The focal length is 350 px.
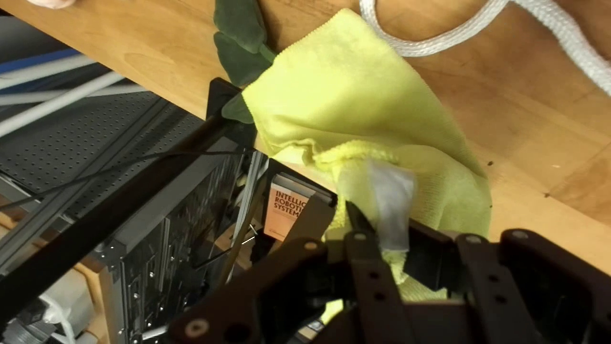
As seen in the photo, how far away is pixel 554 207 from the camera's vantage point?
0.369 meters

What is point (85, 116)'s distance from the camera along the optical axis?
1149 millimetres

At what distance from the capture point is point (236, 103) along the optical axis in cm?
39.9

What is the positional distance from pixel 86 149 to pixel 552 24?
1.161 meters

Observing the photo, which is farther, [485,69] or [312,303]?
[485,69]

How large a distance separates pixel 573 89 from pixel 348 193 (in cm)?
26.6

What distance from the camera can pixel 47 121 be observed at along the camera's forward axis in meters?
1.082

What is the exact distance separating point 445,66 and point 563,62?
0.300 feet

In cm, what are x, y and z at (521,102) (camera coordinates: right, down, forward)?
(19.8, -6.6, 32.3)

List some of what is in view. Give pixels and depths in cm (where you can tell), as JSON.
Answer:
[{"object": "whitish strip", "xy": [393, 203], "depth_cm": 14.6}, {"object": "yellow cloth", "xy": [353, 96]}]

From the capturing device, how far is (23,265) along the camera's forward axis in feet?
0.885

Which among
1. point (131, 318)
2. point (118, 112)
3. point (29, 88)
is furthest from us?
point (131, 318)

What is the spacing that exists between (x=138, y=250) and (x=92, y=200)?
0.602 ft

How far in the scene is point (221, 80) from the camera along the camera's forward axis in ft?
1.449

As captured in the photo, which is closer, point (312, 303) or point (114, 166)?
point (312, 303)

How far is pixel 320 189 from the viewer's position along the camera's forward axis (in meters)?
1.027

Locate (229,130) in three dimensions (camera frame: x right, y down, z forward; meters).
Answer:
(-0.099, -0.056, 0.450)

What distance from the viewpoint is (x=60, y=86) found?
3.398 feet
